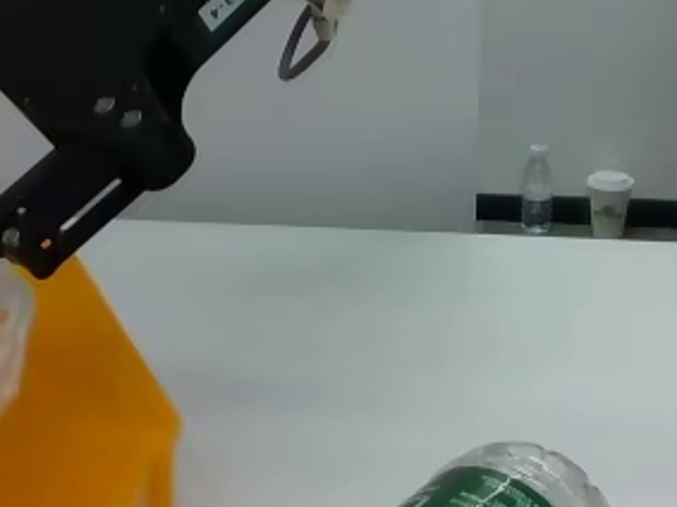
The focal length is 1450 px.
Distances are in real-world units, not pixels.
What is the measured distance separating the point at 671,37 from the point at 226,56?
6.195ft

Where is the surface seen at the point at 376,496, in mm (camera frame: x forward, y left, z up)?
(529, -14, -87)

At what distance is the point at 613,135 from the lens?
2641 millimetres

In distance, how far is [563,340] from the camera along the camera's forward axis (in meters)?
0.650

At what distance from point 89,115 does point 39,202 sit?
0.026m

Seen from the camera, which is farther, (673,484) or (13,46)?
(673,484)

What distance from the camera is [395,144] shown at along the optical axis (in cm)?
80.5

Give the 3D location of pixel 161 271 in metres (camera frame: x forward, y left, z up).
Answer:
(0.722, 0.088, -0.009)

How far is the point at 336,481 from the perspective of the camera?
1.764ft

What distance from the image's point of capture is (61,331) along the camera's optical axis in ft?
1.429

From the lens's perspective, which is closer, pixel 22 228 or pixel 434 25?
pixel 22 228

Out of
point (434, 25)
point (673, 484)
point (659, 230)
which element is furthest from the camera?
point (659, 230)

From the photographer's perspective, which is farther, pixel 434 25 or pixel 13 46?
pixel 434 25

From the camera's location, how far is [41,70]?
14.50 inches

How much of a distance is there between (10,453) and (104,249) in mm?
309

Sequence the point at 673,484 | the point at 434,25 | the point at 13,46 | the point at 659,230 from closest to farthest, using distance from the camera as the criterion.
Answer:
1. the point at 13,46
2. the point at 673,484
3. the point at 434,25
4. the point at 659,230

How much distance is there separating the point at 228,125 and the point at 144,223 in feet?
0.240

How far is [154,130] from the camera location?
370mm

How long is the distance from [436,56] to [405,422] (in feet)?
0.882

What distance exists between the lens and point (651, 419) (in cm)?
58.5

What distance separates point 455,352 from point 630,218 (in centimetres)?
211.5

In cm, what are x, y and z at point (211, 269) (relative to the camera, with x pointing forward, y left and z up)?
(72.6, 6.3, -0.8)

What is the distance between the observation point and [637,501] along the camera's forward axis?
52.7 cm
